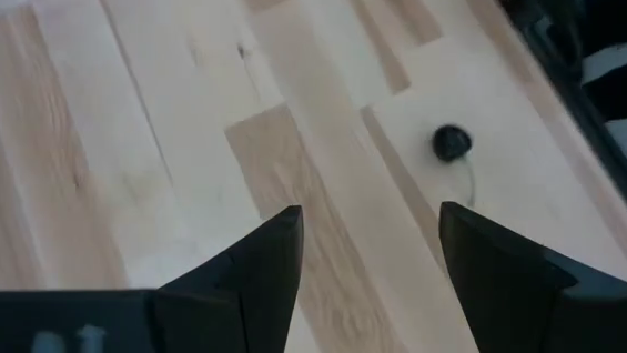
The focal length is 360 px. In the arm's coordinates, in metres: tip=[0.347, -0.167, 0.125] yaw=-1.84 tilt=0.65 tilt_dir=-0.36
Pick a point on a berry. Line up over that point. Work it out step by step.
Berry: at (452, 142)
Spot straight below the gripper: (338, 245)
Gap right in the picture ≈ 0.077 m
Gap up in the picture ≈ 0.068 m
Picture right, in the arm's axes = (cos(yaw), sin(yaw)) = (cos(-1.84), sin(-1.84)) = (-0.266, -0.964)
Picture up, in the arm's axes = (-sin(yaw), cos(yaw)) = (0.964, -0.266)
Move = gap right * picture right + gap up * picture up = 0.077 * (-0.266, -0.964) + 0.068 * (0.964, -0.266) = (0.045, -0.092) m
New position = tip + move = (0.347, -0.167) + (0.045, -0.092) = (0.392, -0.259) m
Distance to move = sqrt(0.045^2 + (-0.092)^2) = 0.102 m
Lined up to begin with (within 0.02 m)? 0.102 >= 0.02, so no
